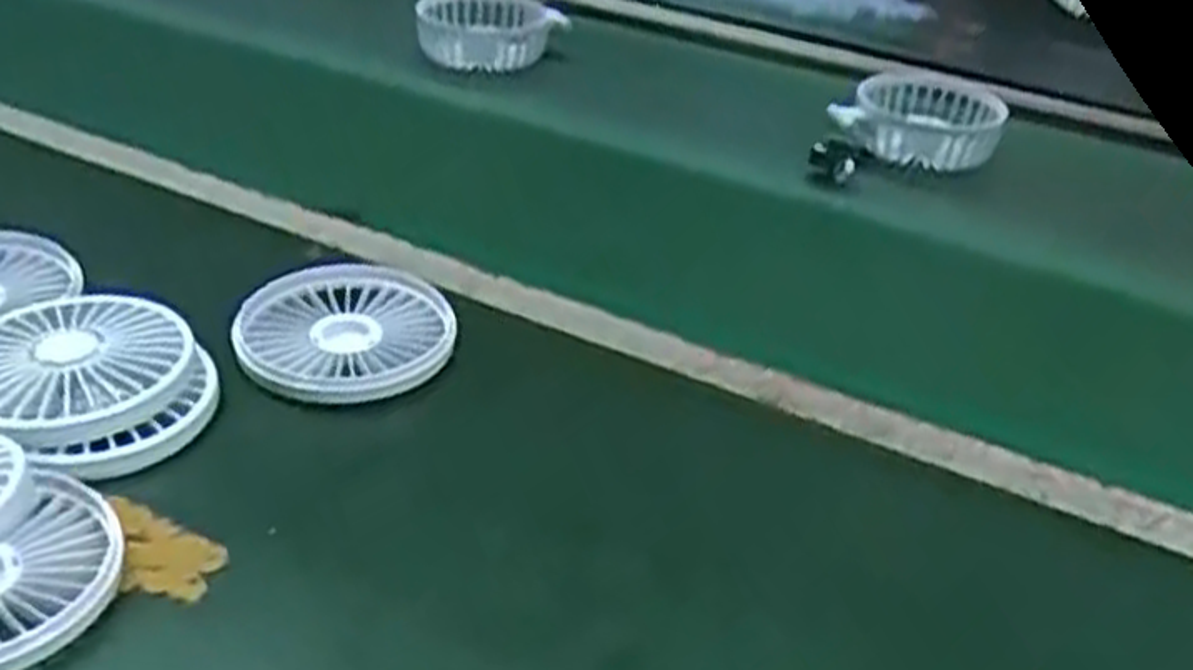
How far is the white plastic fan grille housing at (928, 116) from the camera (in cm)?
80.0
